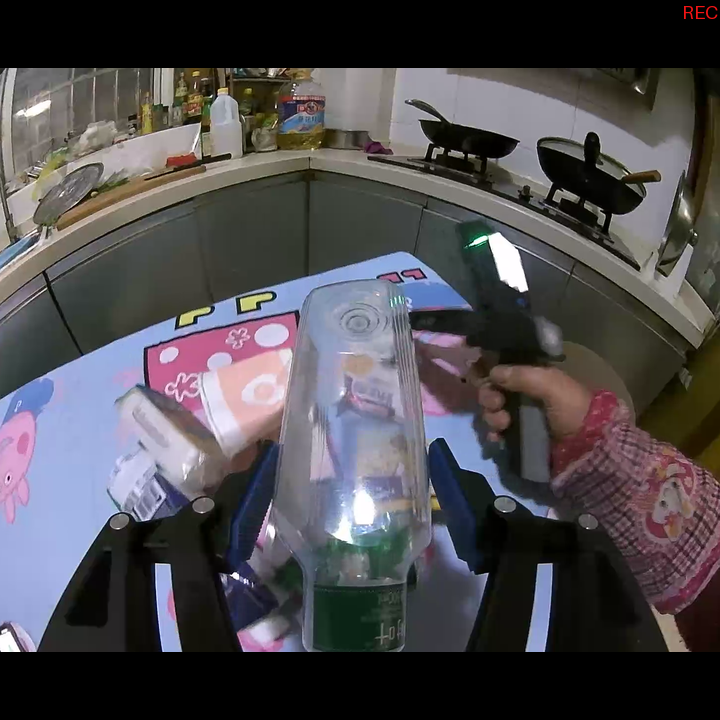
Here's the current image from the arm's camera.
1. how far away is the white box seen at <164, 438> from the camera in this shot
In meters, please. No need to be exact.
0.18
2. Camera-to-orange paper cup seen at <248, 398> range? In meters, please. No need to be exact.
0.21
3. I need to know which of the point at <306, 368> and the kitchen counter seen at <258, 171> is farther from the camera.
kitchen counter seen at <258, 171>
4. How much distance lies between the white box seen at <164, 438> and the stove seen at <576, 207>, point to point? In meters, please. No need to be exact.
0.96
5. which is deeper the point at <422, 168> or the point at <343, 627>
point at <422, 168>
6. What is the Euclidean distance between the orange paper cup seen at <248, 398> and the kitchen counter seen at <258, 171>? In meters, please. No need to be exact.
0.70
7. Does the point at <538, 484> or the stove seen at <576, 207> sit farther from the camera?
stove seen at <576, 207>
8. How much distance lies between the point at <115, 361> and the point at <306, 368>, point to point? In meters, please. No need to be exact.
0.34
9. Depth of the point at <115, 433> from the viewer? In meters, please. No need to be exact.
0.23
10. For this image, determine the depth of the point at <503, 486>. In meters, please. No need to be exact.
0.25
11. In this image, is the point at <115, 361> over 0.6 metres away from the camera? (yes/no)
No.
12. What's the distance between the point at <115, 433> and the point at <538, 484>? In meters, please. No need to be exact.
0.44
